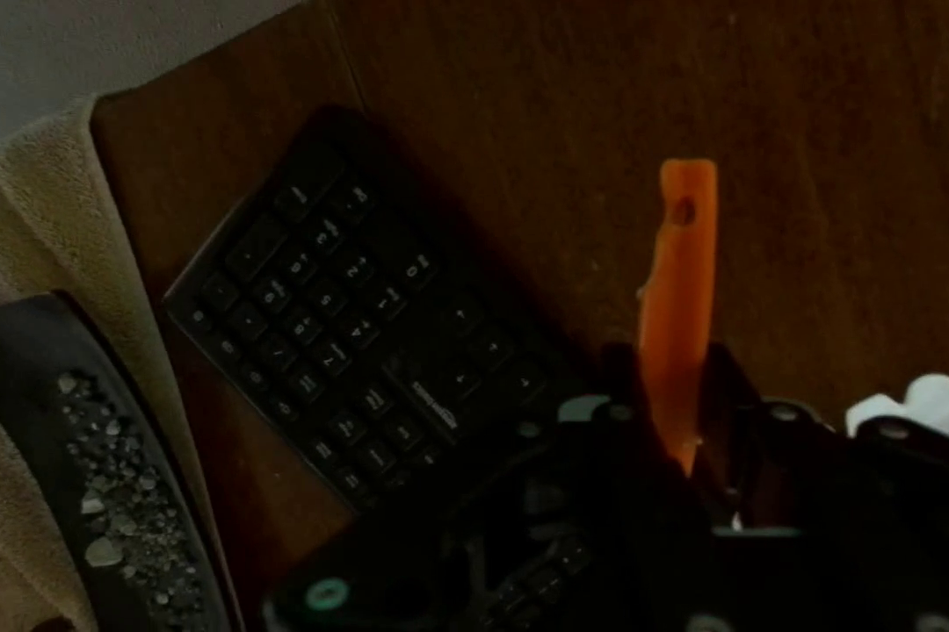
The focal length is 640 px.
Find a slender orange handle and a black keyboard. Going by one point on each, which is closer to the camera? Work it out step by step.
Slender orange handle: pixel (675, 323), depth ≈ 15.8 cm
Black keyboard: pixel (386, 349), depth ≈ 28.1 cm
Depths: 15.8 < 28.1
Answer: slender orange handle
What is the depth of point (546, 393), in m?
0.270
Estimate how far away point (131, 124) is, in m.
0.309
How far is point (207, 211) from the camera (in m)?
0.310
